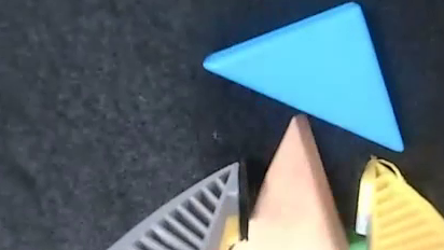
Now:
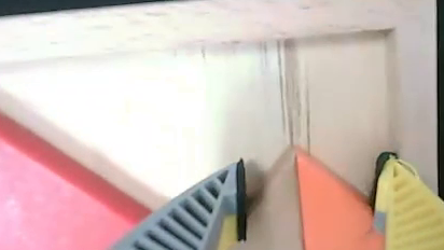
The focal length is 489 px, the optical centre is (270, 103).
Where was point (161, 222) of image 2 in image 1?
on the gripper
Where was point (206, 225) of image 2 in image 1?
on the gripper
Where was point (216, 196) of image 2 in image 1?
on the gripper
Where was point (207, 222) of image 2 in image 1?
on the gripper
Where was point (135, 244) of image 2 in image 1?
on the gripper
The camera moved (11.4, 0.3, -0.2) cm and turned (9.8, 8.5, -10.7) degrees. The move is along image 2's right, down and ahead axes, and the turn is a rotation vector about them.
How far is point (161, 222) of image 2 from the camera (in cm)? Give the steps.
Same point in image 1: it moves with the camera, so can't triangulate
Depth by eye ≈ 10.2 cm
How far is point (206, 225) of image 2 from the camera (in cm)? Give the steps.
Same point in image 1: it moves with the camera, so can't triangulate
Depth by eye ≈ 10.6 cm
